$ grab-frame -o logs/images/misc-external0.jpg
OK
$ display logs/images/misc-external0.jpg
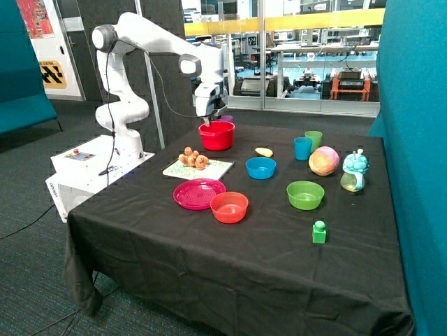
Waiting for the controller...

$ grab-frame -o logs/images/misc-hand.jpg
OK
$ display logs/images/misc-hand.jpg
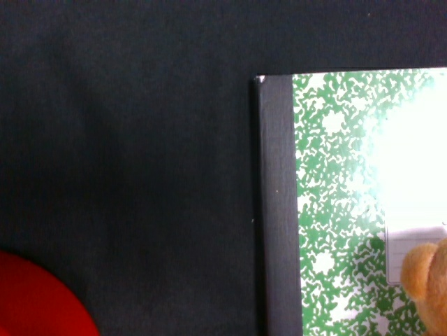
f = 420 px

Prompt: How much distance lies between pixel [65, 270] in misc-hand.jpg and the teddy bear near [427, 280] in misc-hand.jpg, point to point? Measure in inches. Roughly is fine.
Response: 7 inches.

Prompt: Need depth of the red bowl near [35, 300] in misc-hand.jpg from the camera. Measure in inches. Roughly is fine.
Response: 7 inches.

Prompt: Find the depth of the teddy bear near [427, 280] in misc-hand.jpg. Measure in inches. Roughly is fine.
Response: 7 inches.

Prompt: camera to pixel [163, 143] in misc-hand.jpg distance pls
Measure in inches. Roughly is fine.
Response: 9 inches.

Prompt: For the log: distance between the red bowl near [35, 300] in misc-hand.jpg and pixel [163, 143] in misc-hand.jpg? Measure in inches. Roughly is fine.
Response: 4 inches.

